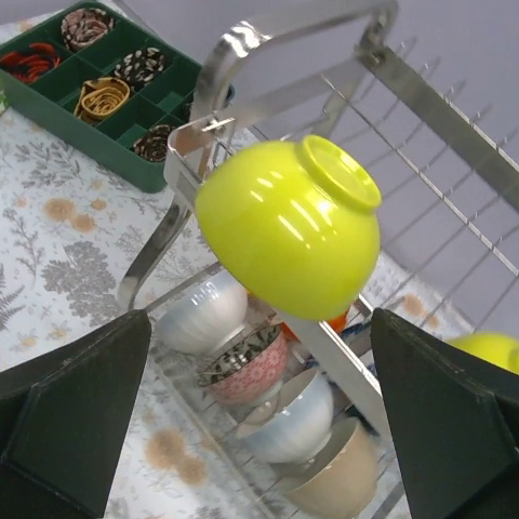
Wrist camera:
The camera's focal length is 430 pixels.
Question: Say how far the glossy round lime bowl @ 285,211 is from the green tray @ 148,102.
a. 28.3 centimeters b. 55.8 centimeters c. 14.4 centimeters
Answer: b. 55.8 centimeters

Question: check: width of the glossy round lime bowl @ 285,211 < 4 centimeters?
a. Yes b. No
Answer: b. No

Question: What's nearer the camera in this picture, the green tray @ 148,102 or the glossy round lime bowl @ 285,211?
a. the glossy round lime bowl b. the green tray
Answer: a. the glossy round lime bowl

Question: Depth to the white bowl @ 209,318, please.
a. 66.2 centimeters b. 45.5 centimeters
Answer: b. 45.5 centimeters

